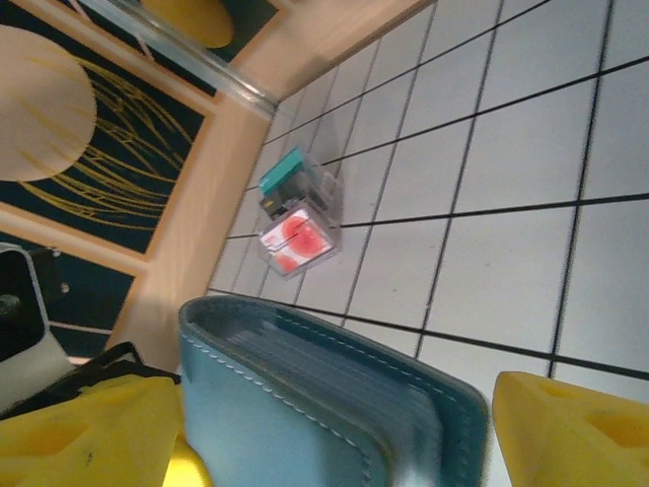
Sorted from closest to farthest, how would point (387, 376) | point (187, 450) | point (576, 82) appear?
point (387, 376) → point (187, 450) → point (576, 82)

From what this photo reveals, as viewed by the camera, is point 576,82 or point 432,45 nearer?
point 576,82

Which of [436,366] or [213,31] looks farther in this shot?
[213,31]

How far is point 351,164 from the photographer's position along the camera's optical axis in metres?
0.50

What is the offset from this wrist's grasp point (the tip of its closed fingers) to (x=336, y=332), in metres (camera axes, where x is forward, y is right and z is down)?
(0.006, 0.001, -0.014)

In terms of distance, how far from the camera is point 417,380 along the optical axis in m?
0.09

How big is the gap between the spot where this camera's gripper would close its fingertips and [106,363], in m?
0.15

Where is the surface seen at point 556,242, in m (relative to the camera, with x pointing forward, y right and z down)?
(0.257, 0.150, -0.003)

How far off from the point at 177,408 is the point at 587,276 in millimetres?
238

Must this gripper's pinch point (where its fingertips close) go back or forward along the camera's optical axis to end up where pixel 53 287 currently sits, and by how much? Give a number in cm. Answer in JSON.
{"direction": "forward", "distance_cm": 8.0}

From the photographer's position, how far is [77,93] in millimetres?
696

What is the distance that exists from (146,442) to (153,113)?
31.70 inches

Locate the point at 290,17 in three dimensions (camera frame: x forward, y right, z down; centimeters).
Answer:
(64.3, -5.4, -37.2)

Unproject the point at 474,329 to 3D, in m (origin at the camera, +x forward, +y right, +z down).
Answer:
(0.280, 0.105, 0.057)

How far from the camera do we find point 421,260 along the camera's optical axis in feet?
1.13

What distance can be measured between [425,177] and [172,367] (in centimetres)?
63.1

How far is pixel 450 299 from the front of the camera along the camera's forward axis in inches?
12.01

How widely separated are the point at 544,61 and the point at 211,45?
649mm

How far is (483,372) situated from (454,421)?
20.3 cm

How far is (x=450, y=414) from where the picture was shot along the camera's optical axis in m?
0.08

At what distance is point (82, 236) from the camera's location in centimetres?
69.5

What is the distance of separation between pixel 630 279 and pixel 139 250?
73.8cm

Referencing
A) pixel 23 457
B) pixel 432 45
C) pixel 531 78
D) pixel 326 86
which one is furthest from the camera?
pixel 326 86

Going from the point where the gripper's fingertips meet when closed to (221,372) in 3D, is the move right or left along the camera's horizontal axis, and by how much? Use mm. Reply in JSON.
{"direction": "left", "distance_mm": 26}

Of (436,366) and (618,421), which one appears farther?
(436,366)

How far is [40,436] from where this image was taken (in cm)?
6.9

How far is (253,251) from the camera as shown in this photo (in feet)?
2.09
